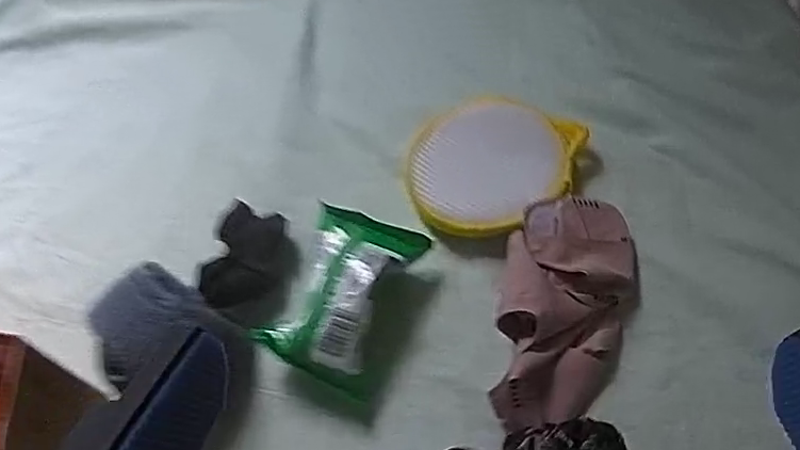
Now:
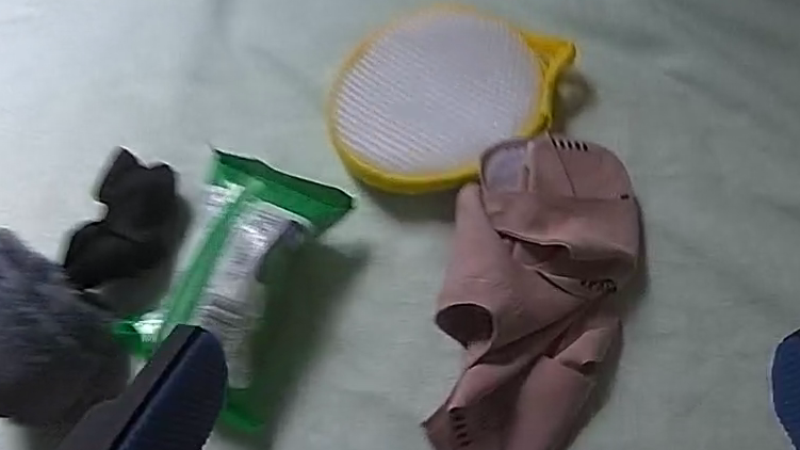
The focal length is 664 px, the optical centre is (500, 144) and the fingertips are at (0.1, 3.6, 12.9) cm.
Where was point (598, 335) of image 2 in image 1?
[606, 333]
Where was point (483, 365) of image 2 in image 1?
[529, 352]
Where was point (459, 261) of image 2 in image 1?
[511, 283]
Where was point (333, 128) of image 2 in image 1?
[411, 189]
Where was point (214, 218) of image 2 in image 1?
[330, 254]
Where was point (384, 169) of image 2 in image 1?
[452, 219]
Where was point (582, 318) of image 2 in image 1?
[595, 322]
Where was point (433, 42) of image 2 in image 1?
[484, 126]
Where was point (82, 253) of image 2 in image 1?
[215, 281]
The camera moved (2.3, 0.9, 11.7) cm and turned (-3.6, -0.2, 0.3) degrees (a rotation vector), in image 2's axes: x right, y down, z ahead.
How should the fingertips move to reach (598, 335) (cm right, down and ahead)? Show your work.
Match in image 1: (606, 333)
Lens distortion: small
Corrected for the turn = (606, 333) rotated by (3.6, 0.2, -0.3) degrees = (608, 288)
Shift in y = 288 − 335 = -47 px
Pixels from centre = 288 − 144 = 144 px
Depth = (focal length × move down − pixels from centre × move ahead) ÷ shift = (664 × 0.9 − 144 × 11.7) ÷ (-47) = (597.6 − 1684.8) ÷ (-47) = -1087.2 ÷ (-47) = 23.1 cm
Right of the camera ≈ 3.5 cm
Down from the camera ≈ 6.9 cm
Offset = (right, down, depth) − fingertips = (3.5, 6.9, 23.1) − (0.1, 3.6, 12.9) = (3.4, 3.3, 10.2) cm
Between the fingers? no
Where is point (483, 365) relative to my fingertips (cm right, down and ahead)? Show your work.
Match in image 1: (529, 352)
Lens distortion: small
Corrected for the turn = (529, 352) rotated by (3.6, 0.2, -0.3) degrees = (532, 307)
Shift in y = 307 − 365 = -58 px
Pixels from centre = 307 − 144 = 163 px
Depth = (focal length × move down − pixels from centre × move ahead) ÷ shift = (664 × 0.9 − 163 × 11.7) ÷ (-58) = (597.6 − 1907.1) ÷ (-58) = -1309.5 ÷ (-58) = 22.6 cm
Right of the camera ≈ -0.6 cm
Down from the camera ≈ 7.8 cm
Offset = (right, down, depth) − fingertips = (-0.6, 7.8, 22.6) − (0.1, 3.6, 12.9) = (-0.7, 4.2, 9.7) cm
Between the fingers? no
